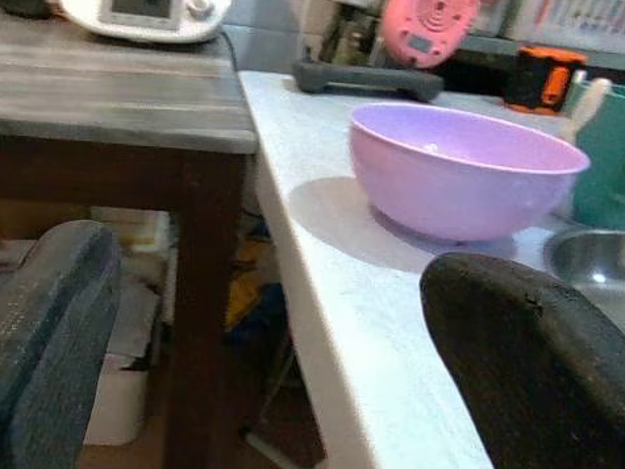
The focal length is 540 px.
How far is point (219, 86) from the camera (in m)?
0.648
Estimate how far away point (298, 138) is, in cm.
50.5
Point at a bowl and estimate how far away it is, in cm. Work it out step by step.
Location: (462, 167)
Edges: (351, 156), (564, 195)
Apparent size = sqrt((564 - 351)**2 + (195 - 156)**2) = 217 px
Real size ~ 11.8 cm
Depth = focal length * real size / apparent size = 540 * 11.8 / 217 = 29.4 cm
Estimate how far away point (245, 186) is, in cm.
51.3
